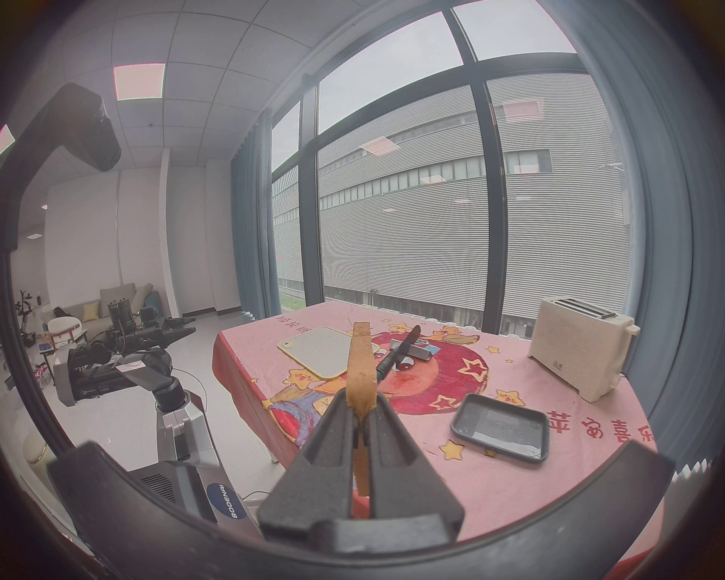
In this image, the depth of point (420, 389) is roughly 37 centimeters.
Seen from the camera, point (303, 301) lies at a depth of 214 centimeters.
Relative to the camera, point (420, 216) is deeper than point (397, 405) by 78 centimeters.
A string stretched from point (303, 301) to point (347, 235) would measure 97 centimeters.
